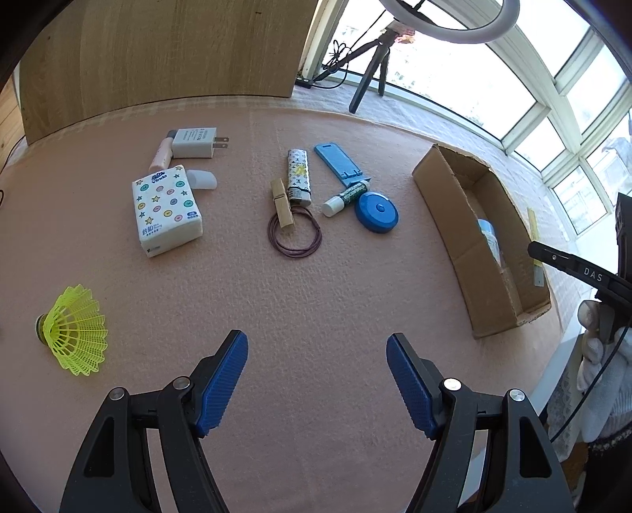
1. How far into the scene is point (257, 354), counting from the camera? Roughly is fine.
17 centimeters
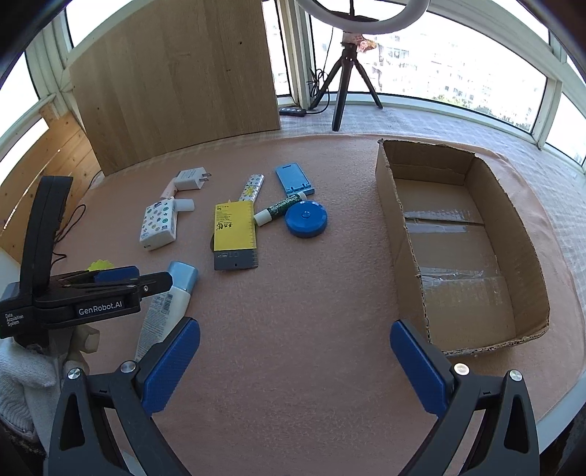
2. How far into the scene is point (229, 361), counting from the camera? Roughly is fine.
19 centimeters
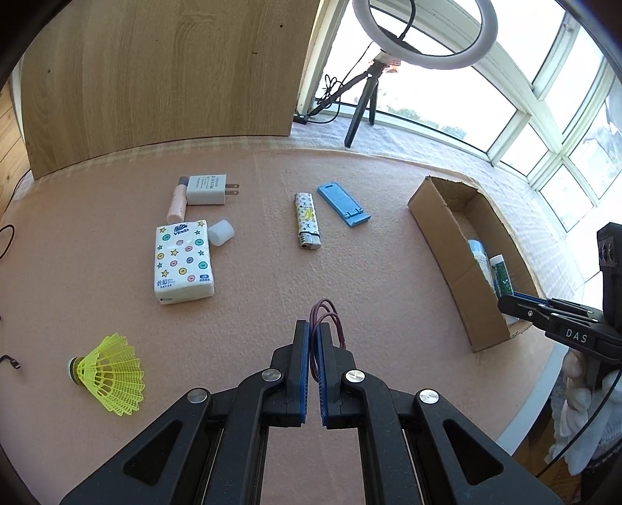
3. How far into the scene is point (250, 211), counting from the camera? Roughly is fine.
27 centimeters
